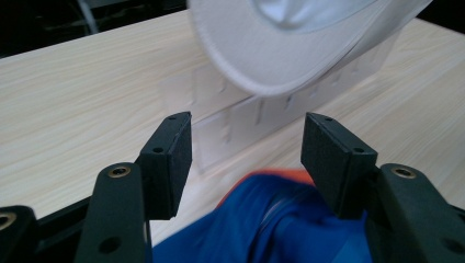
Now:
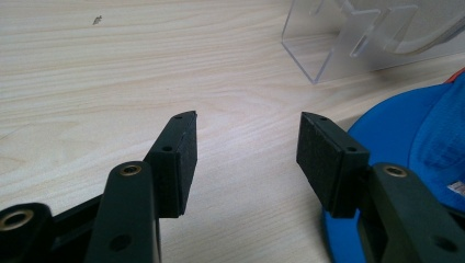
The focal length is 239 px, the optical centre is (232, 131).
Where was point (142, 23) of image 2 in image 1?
[37, 152]
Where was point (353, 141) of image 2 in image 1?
on the gripper
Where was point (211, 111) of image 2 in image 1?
hidden
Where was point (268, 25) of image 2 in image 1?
[163, 115]
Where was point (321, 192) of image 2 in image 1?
on the gripper
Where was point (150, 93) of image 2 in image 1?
hidden
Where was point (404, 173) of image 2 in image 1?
on the gripper
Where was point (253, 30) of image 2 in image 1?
[148, 125]
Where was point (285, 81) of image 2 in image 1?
hidden
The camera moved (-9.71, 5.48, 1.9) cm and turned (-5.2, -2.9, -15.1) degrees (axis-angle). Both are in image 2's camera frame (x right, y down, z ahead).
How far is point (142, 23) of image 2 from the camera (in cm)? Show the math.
In image 1: (37, 152)
Lens distortion: small
Without the rotation = (37, 152) rotated by (5.2, 2.9, 15.1) degrees = (59, 82)
Parallax in x = 59 - 142 = -83 px
Pixels from centre = 59 - 232 = -173 px
Depth = (focal length * move right - pixels from centre * move ahead) / parallax = (239 * (-9.71) - (-173) * 1.9) / (-83) = (-2320.69 - (-328.7)) / (-83) = -1991.99 / (-83) = 24.0 cm
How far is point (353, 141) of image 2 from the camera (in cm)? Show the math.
In image 1: it moves with the camera, so can't triangulate
Depth by eye ~ 8.1 cm
